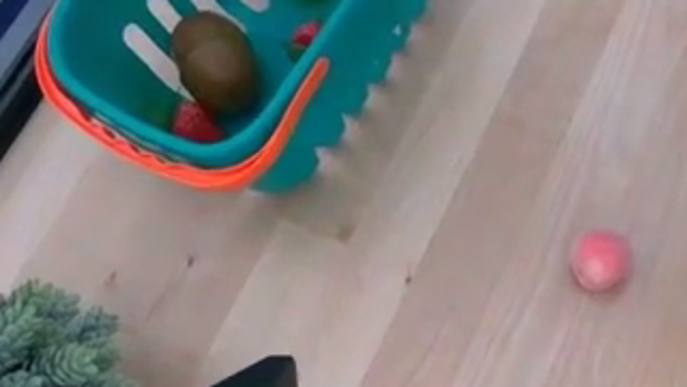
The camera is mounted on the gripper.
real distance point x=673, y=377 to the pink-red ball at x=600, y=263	7 cm
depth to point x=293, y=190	45 cm
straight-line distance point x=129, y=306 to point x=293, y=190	12 cm
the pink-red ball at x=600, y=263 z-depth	35 cm
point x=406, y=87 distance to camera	45 cm
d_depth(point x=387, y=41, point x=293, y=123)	7 cm
